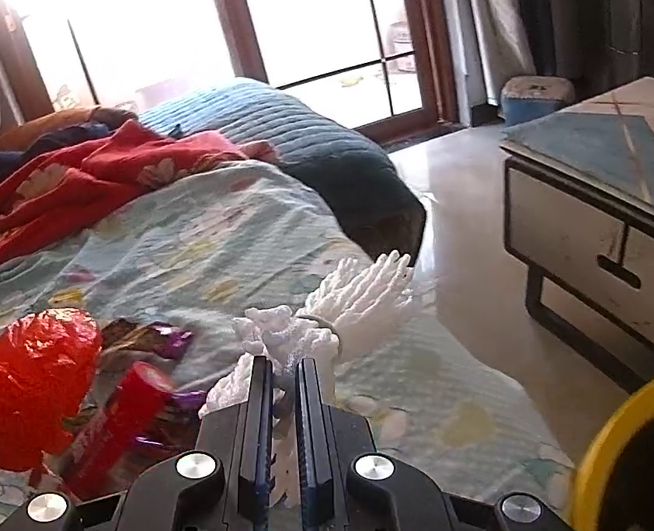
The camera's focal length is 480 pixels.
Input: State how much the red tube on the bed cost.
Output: Can't tell from the photo
Input: how far away is point [252, 263] from the camera in this shot
Output: approximately 43.5 centimetres
Input: Can you tell me whether point [370, 133] or the red tube-shaped packet at pixel [115, 430] is closer to the camera?
Output: the red tube-shaped packet at pixel [115, 430]
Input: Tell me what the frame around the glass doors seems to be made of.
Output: Brown wood, it seems
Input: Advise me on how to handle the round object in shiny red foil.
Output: Grip it gently so the thin foil doesn't tear and whatever is inside isn't crushed.
Input: How far from the camera would you say point [508, 47] is?
Output: approximately 171.9 centimetres
Input: Depth-wise, how much farther is point [358, 170] than point [239, 390]?
Output: approximately 72.8 centimetres
